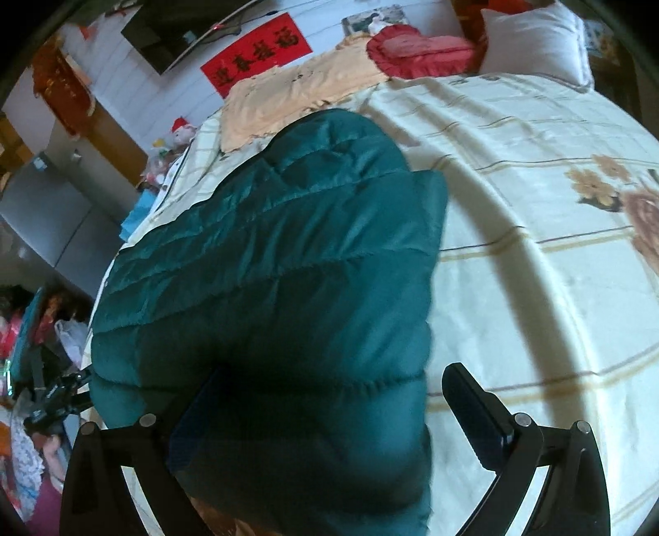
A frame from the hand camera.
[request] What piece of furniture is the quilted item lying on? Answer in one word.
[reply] Bed
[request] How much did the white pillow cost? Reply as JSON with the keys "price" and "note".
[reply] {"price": null, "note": "The photo can't show what the pillow cost."}
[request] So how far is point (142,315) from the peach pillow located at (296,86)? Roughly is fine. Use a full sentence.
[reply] Point (142,315) and the peach pillow located at (296,86) are 87 cm apart.
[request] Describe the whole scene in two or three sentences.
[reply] A dark teal quilted item lies on a bed covered with a pale, striped sheet that has a flower print, with black gripper jaws in the foreground. Several pillows sit at the far end of the bed, below a white wall with a red hanging on it. To the left there is a grey cabinet or appliance and a cluttered area where part of a person's hand can be seen.
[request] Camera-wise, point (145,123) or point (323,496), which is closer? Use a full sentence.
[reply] Measured from the camera, the closer of point (145,123) and point (323,496) is point (323,496).
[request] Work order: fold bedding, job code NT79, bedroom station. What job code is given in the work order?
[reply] Job code NT79
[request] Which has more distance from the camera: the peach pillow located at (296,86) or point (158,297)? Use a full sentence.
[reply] When point (158,297) and the peach pillow located at (296,86) are compared by camera distance, the farther is the peach pillow located at (296,86).
